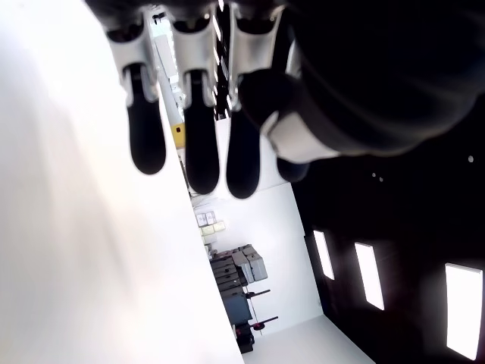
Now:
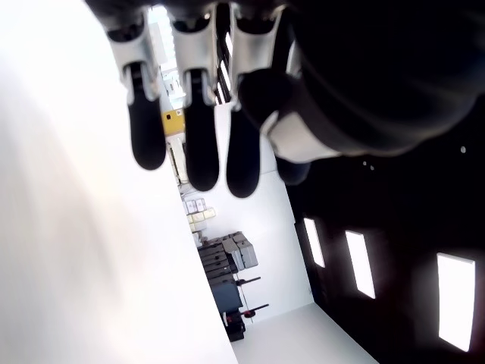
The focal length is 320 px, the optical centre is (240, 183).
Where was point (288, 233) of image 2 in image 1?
[298, 245]
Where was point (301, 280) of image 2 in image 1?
[311, 292]
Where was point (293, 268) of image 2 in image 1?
[303, 280]
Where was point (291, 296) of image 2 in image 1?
[300, 309]
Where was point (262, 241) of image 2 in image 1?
[272, 254]
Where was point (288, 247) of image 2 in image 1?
[297, 260]
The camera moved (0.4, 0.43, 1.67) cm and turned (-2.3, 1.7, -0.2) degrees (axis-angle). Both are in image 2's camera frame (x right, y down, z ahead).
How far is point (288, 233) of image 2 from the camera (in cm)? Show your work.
Same point in image 1: (298, 245)
Lens distortion: small
With the camera's turn undone = (298, 245) rotated by (2.3, -1.7, 0.2) degrees = (288, 232)
Parallax in y = 232 - 233 = -1 px, too small to triangulate
Estimated depth ≈ 436.7 cm
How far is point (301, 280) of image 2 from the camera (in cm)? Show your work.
Same point in image 1: (311, 292)
Lens distortion: too large to triangulate
Estimated depth ≈ 440.7 cm
